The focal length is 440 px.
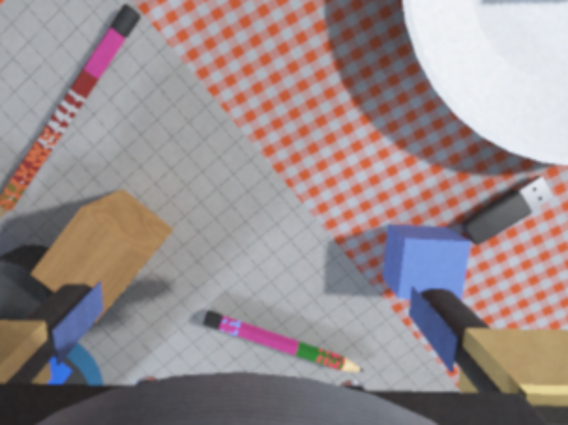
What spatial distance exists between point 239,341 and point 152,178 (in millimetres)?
98

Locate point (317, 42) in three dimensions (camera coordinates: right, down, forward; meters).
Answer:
(0.015, -0.078, 0.206)

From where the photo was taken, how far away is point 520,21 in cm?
20.4

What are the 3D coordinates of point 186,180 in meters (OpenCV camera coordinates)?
(-0.049, -0.015, 0.216)

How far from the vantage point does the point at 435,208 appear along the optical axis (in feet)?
0.73

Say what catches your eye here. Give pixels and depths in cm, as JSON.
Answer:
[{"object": "pencil", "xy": [278, 341], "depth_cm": 22.6}, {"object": "block", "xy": [104, 246], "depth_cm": 16.9}, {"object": "plate", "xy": [553, 32], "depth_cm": 20.5}, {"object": "cap", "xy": [6, 285], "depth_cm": 19.3}, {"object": "plug", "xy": [507, 210], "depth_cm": 21.7}]

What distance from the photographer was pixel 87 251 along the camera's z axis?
0.554 feet

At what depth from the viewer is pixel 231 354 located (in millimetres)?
235

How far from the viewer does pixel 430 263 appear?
19.9cm

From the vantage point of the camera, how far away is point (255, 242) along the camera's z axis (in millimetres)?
223

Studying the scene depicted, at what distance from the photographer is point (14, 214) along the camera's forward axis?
216 millimetres

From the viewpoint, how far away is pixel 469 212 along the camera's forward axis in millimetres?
225
